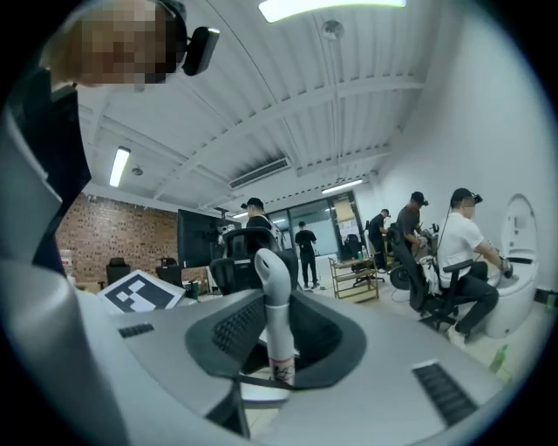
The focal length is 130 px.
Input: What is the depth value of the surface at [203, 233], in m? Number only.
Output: 1.58
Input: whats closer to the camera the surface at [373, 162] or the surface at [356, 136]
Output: surface at [356, 136]
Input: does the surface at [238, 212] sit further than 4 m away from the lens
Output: yes
